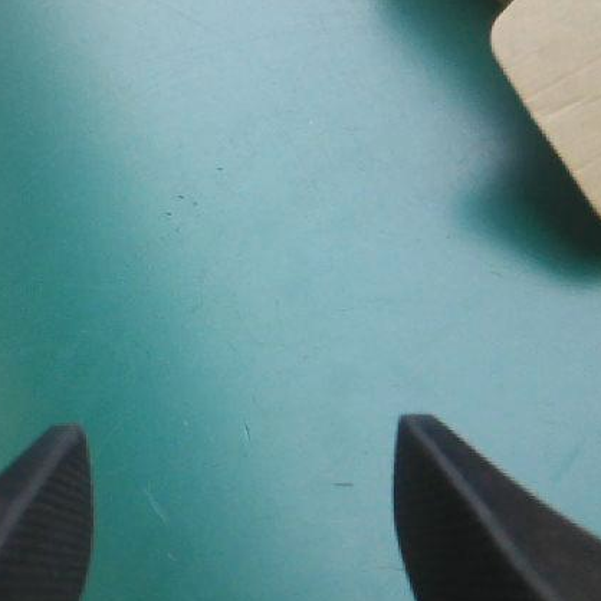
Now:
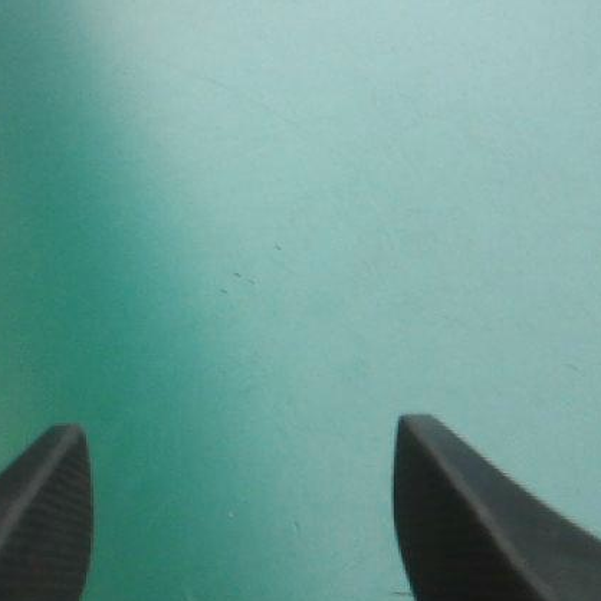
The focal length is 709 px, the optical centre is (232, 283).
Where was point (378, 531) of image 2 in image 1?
[320, 430]
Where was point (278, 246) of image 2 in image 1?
[220, 167]
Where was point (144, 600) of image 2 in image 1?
[104, 505]
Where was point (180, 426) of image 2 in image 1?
[131, 345]
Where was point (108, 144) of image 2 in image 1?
[43, 66]
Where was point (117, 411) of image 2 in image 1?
[68, 334]
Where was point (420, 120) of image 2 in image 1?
[357, 36]
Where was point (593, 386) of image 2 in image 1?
[515, 290]
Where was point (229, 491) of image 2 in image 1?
[180, 402]
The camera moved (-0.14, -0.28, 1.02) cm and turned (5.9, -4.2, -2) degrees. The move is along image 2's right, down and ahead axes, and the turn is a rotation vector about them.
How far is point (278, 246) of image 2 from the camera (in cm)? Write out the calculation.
In image 1: (220, 167)
Lens distortion: small
Corrected for the turn = (220, 167) rotated by (-5.9, 4.2, 2) degrees = (275, 241)
Parallax in y = 241 − 246 = -5 px, too small to triangulate
Depth by eye ≈ 40.4 cm
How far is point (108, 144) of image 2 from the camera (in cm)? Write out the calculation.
In image 1: (43, 66)
Lens distortion: small
Corrected for the turn = (43, 66) rotated by (-5.9, 4.2, 2) degrees = (108, 141)
Parallax in y = 141 − 144 = -3 px, too small to triangulate
Depth by eye ≈ 47.8 cm
